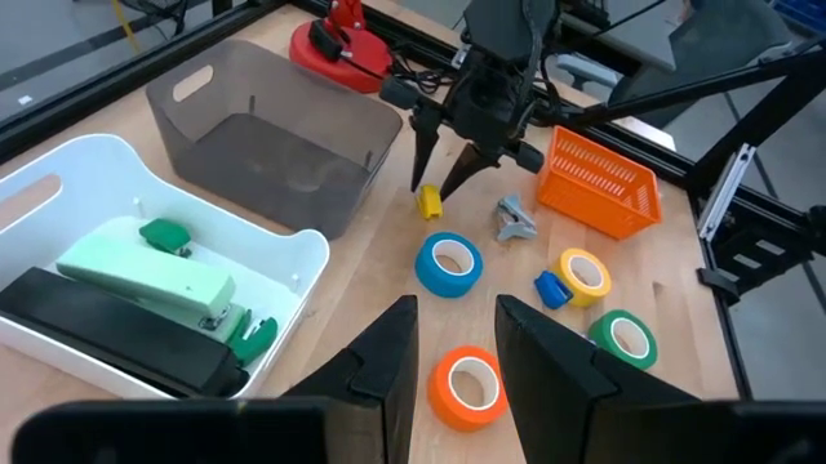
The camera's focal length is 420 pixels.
<question>What's the sideways direction that gets the gripper clear of the white bin @ (x=303, y=251)?</question>
<answer>Right.</answer>
<question>Do the jaws appear to the left of the green stapler @ (x=143, y=276)?</question>
<answer>No.</answer>
<question>Which way, closer to the camera or farther from it, must the white bin @ (x=303, y=251) be carried to arrive at the grey bin @ (x=278, y=143)?</question>
<answer>Farther.</answer>
<question>How should the gripper move laterally to back off from the grey bin @ (x=278, y=143): to the right or to the left?</question>
<answer>Right.</answer>
<question>Would a 8 centimeters advance of the gripper push its fingertips past the spot where they're even with the green stapler @ (x=143, y=276)?</question>
<answer>No.</answer>
<question>In the frame, which way do you look from the white bin @ (x=303, y=251) to find the grey bin @ (x=278, y=143): down or up?</question>
<answer>Up.</answer>
